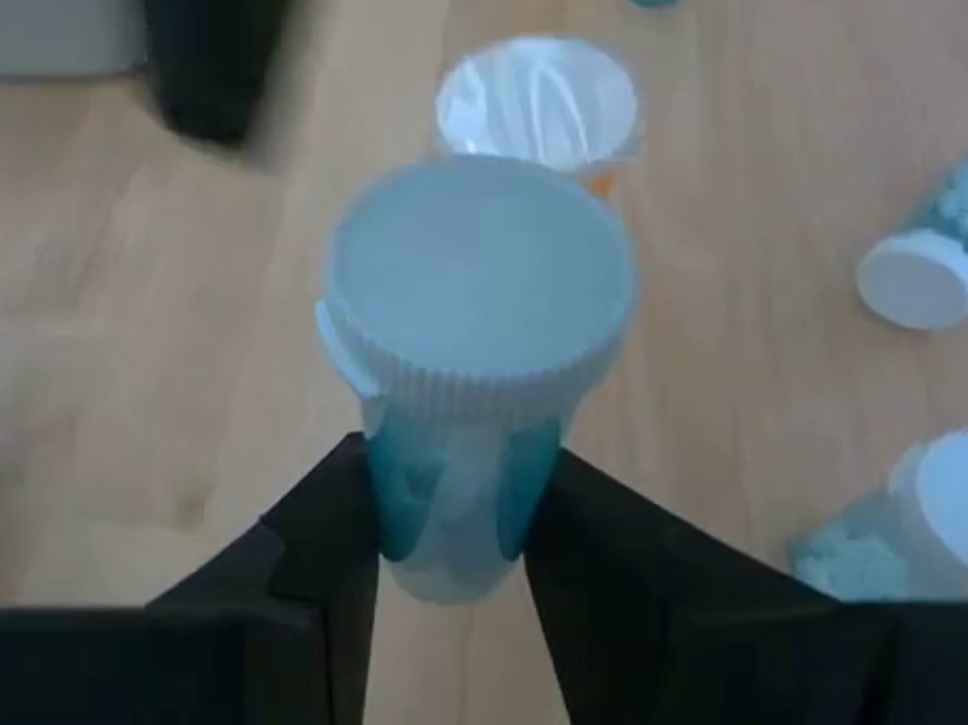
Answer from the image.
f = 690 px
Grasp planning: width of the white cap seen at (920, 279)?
2.8 cm
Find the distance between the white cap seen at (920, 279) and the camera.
17.5 cm
